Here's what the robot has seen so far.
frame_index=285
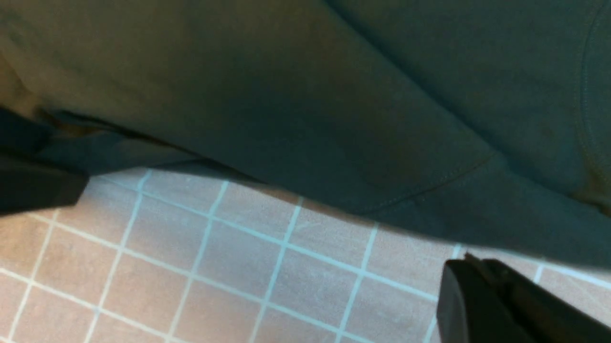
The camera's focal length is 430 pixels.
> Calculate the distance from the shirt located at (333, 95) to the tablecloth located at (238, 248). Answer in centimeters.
11.0
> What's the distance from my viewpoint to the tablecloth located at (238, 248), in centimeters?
26.8
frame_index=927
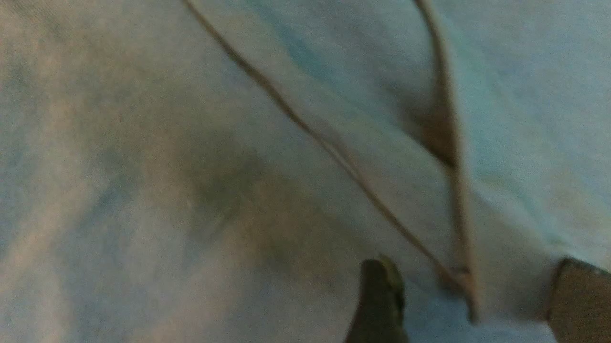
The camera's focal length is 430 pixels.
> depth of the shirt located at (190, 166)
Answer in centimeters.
13.8
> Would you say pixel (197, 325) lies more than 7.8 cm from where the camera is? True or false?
true
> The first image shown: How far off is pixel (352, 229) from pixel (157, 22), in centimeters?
16.9
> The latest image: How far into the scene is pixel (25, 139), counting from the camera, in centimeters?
13.7
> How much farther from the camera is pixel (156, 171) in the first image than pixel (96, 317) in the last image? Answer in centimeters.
14.1
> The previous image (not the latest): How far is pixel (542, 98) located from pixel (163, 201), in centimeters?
23.7
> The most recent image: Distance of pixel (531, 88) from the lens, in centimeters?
13.8
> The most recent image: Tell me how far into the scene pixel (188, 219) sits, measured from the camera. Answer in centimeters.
13.9
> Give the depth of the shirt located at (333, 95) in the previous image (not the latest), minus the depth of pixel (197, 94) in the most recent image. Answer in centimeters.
10.8
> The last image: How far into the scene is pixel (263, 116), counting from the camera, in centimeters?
13.9
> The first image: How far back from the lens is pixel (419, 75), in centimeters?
25.8
